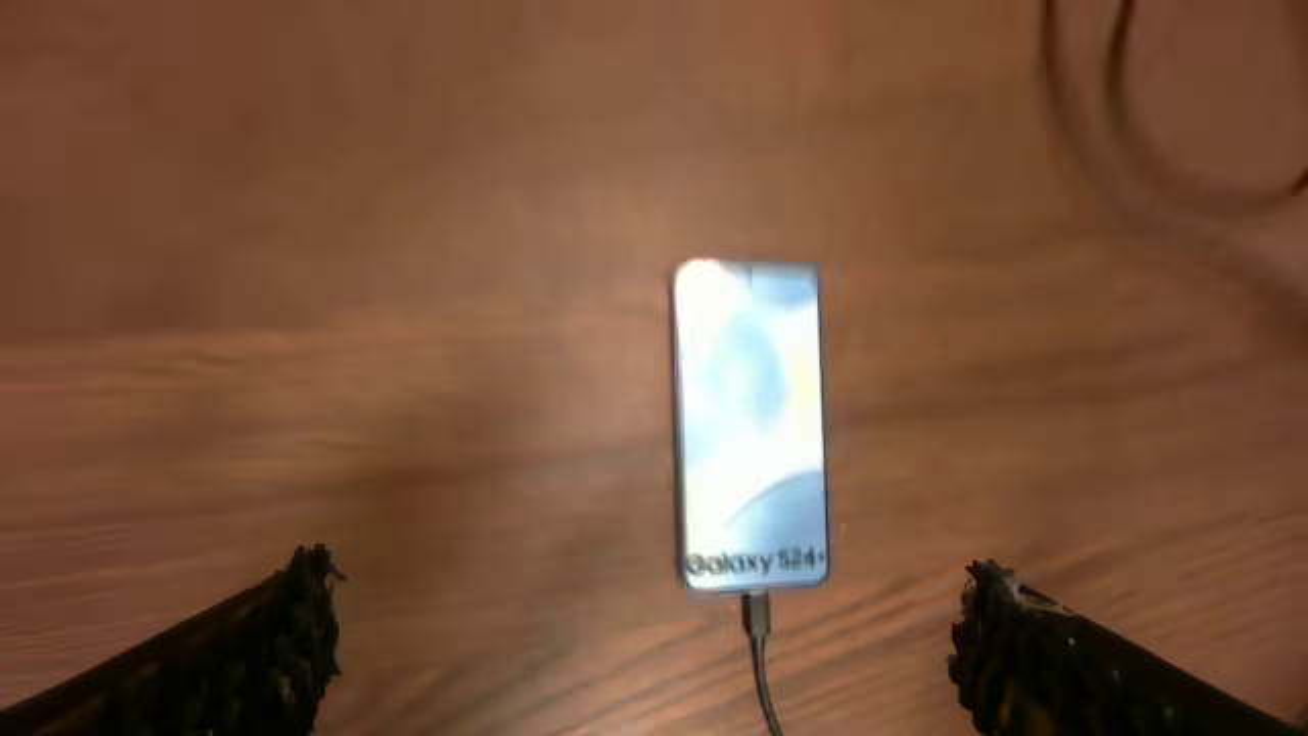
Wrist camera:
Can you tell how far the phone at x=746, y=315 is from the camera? The camera is separated from the phone at x=746, y=315 by 33.3 cm.
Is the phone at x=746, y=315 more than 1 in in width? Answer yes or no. yes
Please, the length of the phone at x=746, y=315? The longest side of the phone at x=746, y=315 is approximately 16.2 cm.
